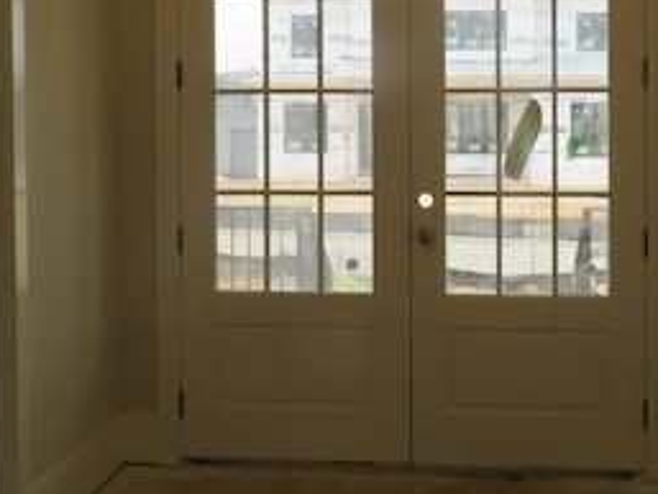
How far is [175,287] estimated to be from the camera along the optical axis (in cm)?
409

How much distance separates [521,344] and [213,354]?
1159 mm

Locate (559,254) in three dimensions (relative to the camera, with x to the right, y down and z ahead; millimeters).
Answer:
(849, 26, 3867)

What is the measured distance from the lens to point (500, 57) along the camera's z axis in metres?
3.80

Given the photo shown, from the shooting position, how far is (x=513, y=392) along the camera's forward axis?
3966 mm

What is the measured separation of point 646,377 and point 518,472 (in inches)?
23.2

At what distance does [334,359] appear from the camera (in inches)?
159

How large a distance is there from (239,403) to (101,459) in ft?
1.74

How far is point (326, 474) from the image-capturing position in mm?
4049

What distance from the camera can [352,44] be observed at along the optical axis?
387 cm

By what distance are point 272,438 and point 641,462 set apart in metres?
1.37

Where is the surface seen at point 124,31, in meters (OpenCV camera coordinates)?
(-0.78, -0.82, 4.00)

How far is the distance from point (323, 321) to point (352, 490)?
0.61 metres

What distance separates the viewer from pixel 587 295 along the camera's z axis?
387cm

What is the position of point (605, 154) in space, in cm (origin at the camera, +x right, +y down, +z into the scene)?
(101, -33, 379)

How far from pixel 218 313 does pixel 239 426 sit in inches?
17.1

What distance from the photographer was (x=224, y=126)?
13.1ft

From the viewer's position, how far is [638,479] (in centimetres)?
390
